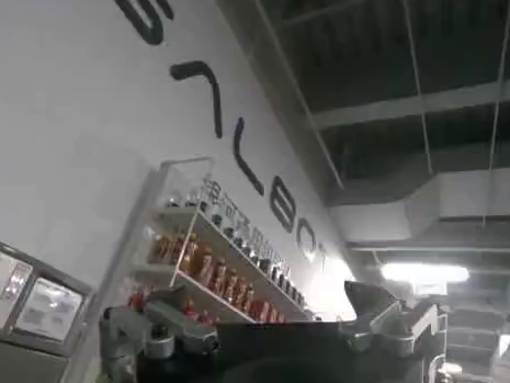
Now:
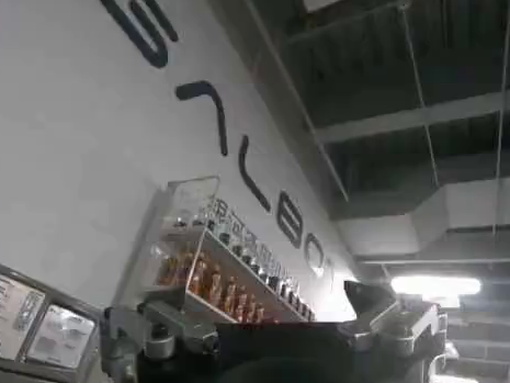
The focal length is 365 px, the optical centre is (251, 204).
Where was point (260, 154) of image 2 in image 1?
[255, 137]
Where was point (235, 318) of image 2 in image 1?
[225, 299]
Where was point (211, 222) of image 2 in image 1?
[203, 203]
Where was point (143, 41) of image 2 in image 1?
[138, 17]
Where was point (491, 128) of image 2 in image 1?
[487, 119]
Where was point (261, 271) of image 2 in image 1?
[253, 254]
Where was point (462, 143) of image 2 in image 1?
[457, 132]
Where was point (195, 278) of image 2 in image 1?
[186, 258]
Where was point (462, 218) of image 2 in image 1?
[453, 208]
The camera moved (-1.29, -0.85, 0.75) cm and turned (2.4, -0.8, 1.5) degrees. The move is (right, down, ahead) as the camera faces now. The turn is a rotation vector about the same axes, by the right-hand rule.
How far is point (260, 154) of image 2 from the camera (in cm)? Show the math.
In image 1: (255, 137)
Lens distortion: small
With the camera's turn undone = (255, 137) rotated by (-2.4, 0.8, -1.5) degrees = (259, 153)
Disparity in x = 259 - 260 = -1 px, too small to triangulate
Depth ~ 323.4 cm
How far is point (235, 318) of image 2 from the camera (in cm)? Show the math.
In image 1: (225, 299)
Lens distortion: small
With the camera's turn undone = (225, 299) rotated by (-2.4, 0.8, -1.5) degrees = (233, 316)
Disparity in x = 233 - 235 = -2 px, too small to triangulate
Depth ~ 215.0 cm
